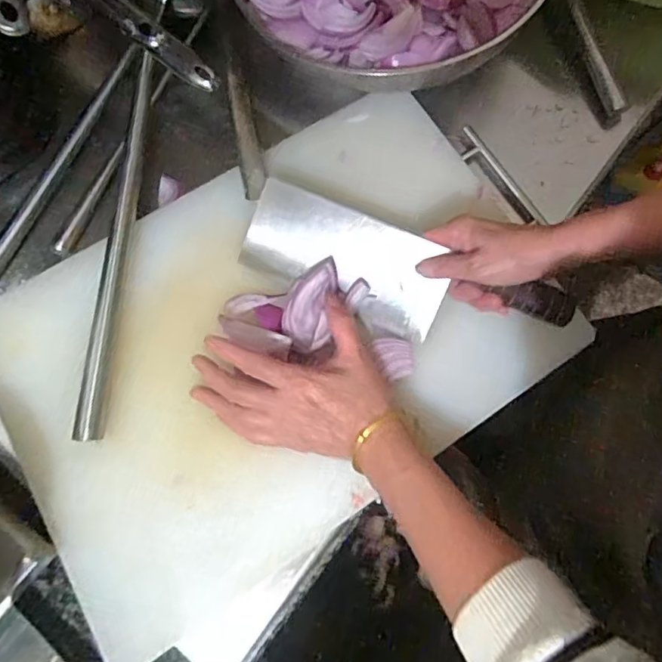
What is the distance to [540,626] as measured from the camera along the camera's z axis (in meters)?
0.320

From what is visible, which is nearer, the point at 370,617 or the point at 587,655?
the point at 587,655

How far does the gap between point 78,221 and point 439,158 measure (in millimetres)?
358

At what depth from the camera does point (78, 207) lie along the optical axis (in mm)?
524

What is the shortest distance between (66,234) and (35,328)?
8.9 centimetres

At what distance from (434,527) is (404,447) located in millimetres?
57

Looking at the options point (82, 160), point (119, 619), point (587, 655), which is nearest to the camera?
point (587, 655)

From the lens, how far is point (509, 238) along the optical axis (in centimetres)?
40.6

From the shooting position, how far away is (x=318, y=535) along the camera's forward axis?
18.77 inches

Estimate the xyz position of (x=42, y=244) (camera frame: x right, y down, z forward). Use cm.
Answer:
(-27.7, -9.1, 52.1)

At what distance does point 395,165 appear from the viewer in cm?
51.1

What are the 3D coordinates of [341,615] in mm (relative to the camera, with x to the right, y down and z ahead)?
(22, 422, 912)

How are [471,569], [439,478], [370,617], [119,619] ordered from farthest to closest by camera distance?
[370,617] → [119,619] → [439,478] → [471,569]

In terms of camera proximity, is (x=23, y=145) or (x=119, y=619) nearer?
(x=119, y=619)

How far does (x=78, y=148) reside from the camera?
0.523 m

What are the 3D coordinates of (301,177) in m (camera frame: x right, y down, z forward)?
(-0.029, -0.159, 0.513)

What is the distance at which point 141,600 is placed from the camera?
0.468m

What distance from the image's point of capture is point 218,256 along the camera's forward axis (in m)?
0.494

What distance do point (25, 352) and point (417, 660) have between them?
74.9 centimetres

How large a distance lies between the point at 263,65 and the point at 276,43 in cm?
9.6

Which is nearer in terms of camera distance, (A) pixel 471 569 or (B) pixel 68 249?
(A) pixel 471 569

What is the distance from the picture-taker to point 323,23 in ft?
1.463

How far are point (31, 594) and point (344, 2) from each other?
578mm
